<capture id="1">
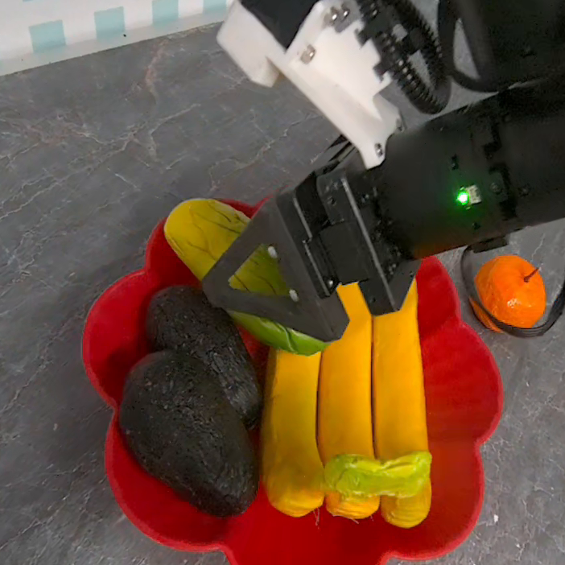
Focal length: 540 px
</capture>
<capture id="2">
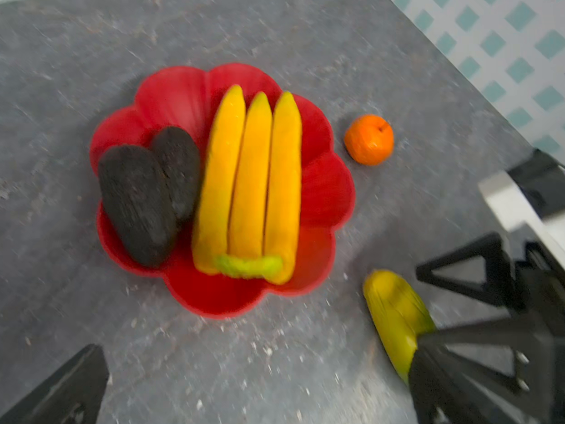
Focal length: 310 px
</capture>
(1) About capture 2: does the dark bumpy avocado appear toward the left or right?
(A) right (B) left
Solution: B
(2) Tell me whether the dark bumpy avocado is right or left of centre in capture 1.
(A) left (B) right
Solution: A
